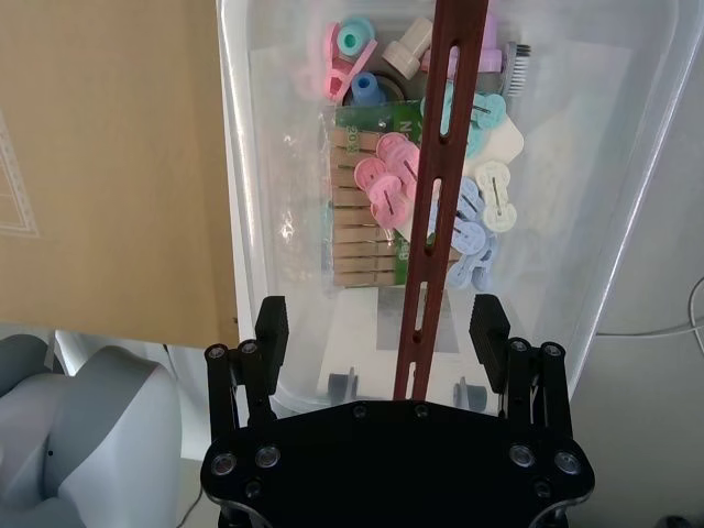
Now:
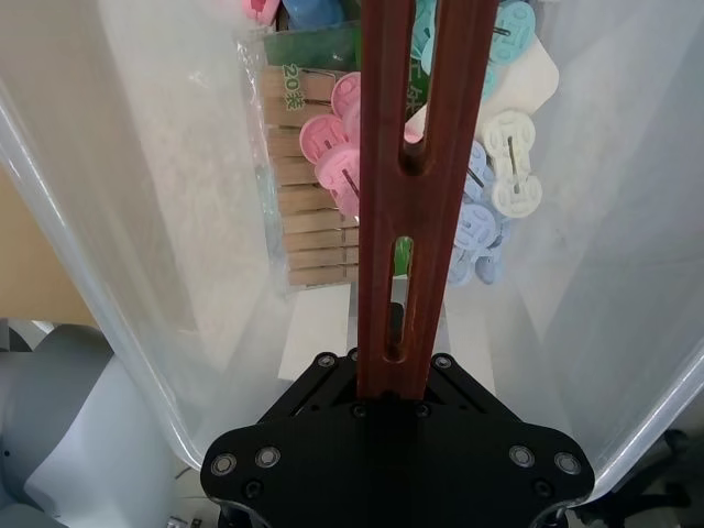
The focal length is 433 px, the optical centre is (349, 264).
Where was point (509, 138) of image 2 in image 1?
[493, 178]
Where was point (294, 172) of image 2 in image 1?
[346, 197]
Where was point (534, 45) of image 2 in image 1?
[506, 120]
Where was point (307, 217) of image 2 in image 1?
[351, 230]
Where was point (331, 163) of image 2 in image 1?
[378, 184]
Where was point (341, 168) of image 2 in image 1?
[383, 189]
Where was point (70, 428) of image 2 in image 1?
[108, 435]
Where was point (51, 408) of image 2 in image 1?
[93, 415]
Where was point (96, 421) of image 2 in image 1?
[129, 433]
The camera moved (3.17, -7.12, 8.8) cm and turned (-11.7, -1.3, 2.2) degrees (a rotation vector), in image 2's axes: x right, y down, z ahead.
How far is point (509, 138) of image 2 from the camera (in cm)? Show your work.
Same point in image 1: (493, 178)
Lens distortion: small
Without the rotation = (493, 178) rotated by (11.7, 1.3, -2.2) degrees = (509, 73)
Parallax in y = 73 - 138 = -65 px
Pixels from centre = 73 - 264 = -191 px
Depth = (focal length * move down - pixels from centre * move ahead) / parallax = (433 * (-7.12) - (-191) * 8.8) / (-65) = (-3082.96 - (-1680.8)) / (-65) = -1402.16 / (-65) = 21.6 cm
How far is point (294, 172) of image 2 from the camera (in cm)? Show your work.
Same point in image 1: (346, 197)
Lens distortion: small
Without the rotation = (346, 197) rotated by (11.7, 1.3, -2.2) degrees = (351, 102)
Parallax in y = 102 - 172 = -70 px
Pixels from centre = 102 - 264 = -162 px
Depth = (focal length * move down - pixels from centre * move ahead) / parallax = (433 * (-7.12) - (-162) * 8.8) / (-70) = (-3082.96 - (-1425.6)) / (-70) = -1657.36 / (-70) = 23.7 cm
